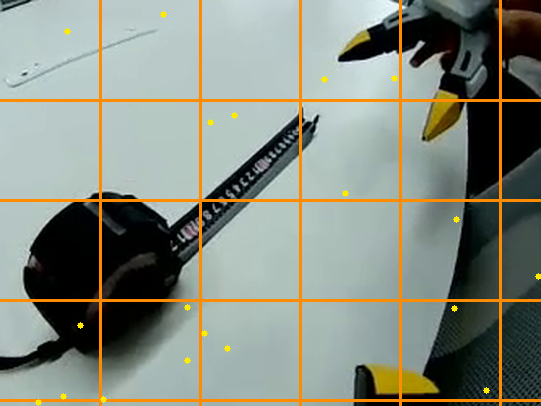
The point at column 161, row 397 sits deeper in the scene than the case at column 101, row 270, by 3.1 centimetres.
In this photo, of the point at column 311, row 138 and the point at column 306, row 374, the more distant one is the point at column 311, row 138.
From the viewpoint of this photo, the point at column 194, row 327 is 20.7 centimetres away.
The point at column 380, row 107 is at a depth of 48.9 centimetres.
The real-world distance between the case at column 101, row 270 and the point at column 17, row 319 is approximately 10.6 centimetres.
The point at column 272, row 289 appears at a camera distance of 24.0 centimetres.
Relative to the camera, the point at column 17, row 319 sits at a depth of 17.3 centimetres.
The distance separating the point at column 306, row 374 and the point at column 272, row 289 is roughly 6.5 centimetres.
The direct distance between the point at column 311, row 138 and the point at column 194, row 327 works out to 24.8 centimetres.
